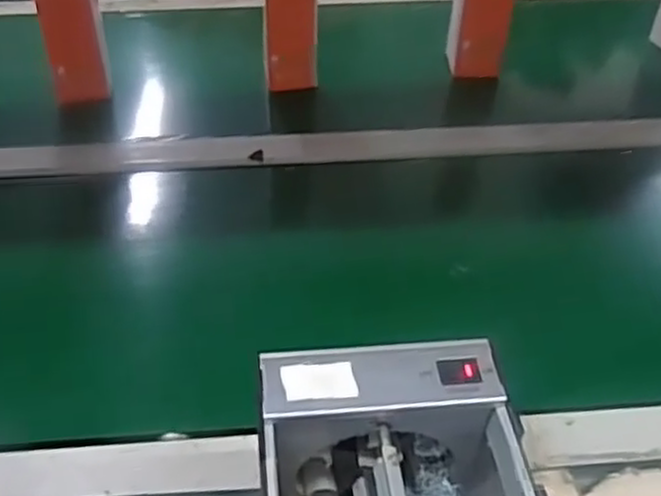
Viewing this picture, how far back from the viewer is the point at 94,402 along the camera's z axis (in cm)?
141.4

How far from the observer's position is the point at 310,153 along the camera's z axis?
2.463ft

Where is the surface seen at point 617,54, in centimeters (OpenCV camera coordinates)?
(44.2, -30.3, 115.7)

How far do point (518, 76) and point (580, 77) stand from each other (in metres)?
0.101

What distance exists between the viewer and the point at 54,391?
4.583 ft

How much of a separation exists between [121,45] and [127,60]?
0.99 inches

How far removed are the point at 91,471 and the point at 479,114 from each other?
24.15 inches

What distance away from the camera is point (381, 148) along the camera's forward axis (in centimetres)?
74.4

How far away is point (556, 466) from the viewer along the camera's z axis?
50.9cm

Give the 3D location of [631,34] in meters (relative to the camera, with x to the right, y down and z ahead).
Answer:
(0.453, -0.326, 1.129)

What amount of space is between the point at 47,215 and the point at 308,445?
1.107 metres

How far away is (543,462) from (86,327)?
43.02 inches

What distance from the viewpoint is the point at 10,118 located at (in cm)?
135.5

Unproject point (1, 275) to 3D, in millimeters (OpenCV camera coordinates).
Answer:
(-597, 46, 1342)

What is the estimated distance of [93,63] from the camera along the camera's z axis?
79.2 centimetres

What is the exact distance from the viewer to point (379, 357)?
391 mm

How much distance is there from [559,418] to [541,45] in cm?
83.1

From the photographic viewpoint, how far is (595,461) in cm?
51.7
